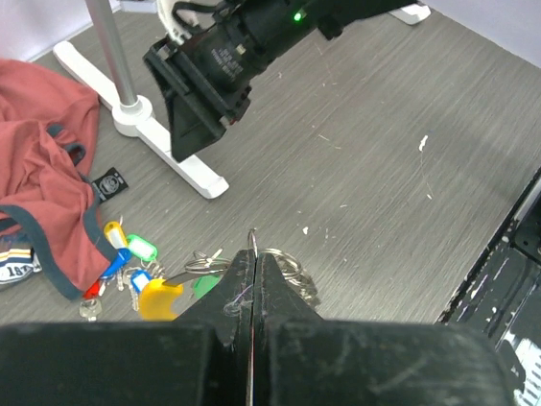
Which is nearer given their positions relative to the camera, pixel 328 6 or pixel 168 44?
pixel 328 6

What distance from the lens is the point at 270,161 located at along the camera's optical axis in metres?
0.539

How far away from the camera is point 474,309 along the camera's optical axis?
0.461 metres

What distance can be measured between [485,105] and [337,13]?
1.480ft

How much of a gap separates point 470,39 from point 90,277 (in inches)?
28.55

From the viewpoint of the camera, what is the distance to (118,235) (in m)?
0.466

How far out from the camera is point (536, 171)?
56.2cm

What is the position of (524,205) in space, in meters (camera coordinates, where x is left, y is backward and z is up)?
(-0.354, -0.532, -0.004)

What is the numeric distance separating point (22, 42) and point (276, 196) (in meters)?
0.483

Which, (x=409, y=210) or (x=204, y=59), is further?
(x=409, y=210)

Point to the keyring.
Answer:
(295, 276)

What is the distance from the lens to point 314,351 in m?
0.034

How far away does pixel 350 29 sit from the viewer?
67.4 cm

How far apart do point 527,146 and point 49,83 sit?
73.3 centimetres

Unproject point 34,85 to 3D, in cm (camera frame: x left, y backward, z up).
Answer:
(35.6, -55.3, 17.6)

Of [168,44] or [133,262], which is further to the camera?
[133,262]

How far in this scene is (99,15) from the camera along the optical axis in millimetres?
393

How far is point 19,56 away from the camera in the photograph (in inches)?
23.50
